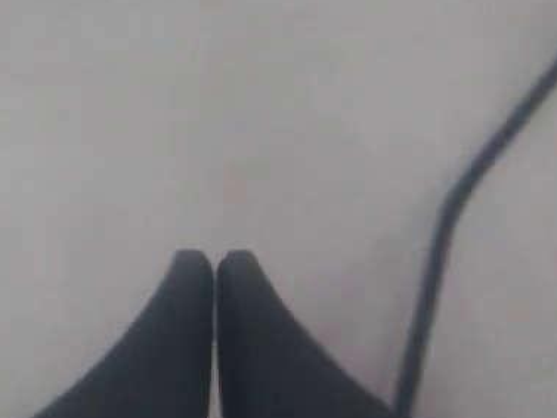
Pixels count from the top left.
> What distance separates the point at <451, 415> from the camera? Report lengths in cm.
29.4 cm
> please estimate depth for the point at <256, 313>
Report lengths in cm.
9.4 cm
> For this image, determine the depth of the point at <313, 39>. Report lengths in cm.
34.8 cm
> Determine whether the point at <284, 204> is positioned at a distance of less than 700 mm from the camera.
yes
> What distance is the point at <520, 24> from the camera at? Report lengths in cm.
34.3 cm
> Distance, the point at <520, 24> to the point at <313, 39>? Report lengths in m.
0.095 m
